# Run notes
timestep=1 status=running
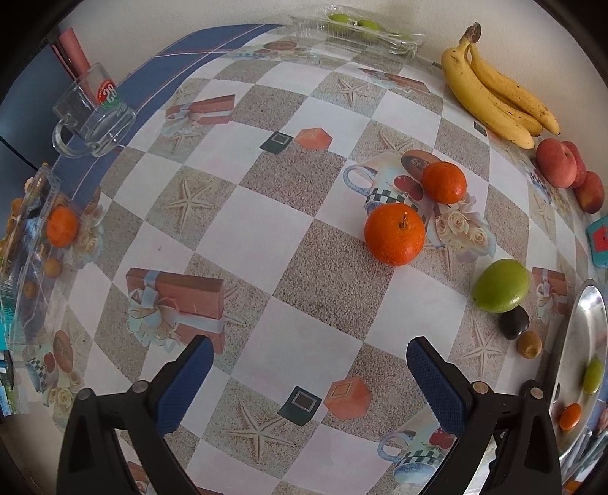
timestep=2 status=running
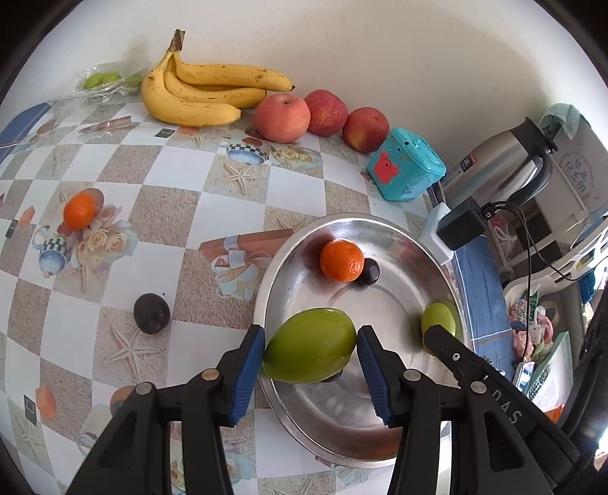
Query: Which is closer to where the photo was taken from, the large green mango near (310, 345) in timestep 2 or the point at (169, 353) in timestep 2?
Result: The large green mango near (310, 345) in timestep 2
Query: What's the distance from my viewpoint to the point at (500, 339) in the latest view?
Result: Approximately 0.310 meters
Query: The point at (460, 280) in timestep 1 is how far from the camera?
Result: Approximately 0.153 meters
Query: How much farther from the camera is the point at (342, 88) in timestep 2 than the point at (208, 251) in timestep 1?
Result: 0.163 meters
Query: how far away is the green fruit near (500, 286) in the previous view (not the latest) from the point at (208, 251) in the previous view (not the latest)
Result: Approximately 0.212 meters
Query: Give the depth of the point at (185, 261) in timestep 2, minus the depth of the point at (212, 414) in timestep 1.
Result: 0.044 meters
